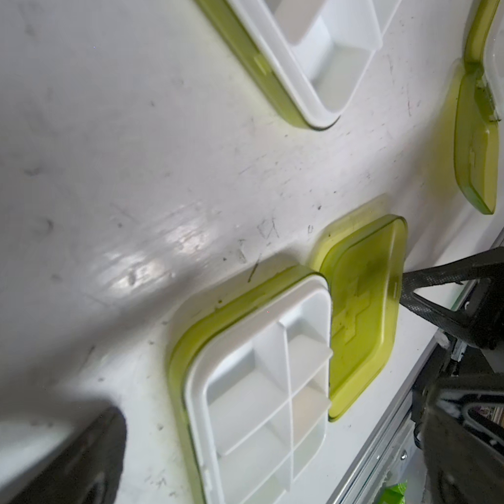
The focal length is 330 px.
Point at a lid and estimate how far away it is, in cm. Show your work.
Location: (362, 267)
Edges: (344, 411), (367, 224)
Apparent span = √((367 - 344)² + (411 - 224)²) = 188 px
Actual span ≈ 10.1 cm
Depth = focal length · actual span / apparent span = 330 · 10.1 / 188 = 17.7 cm
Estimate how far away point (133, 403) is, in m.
0.099
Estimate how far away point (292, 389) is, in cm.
12.2
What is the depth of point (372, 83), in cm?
14.2
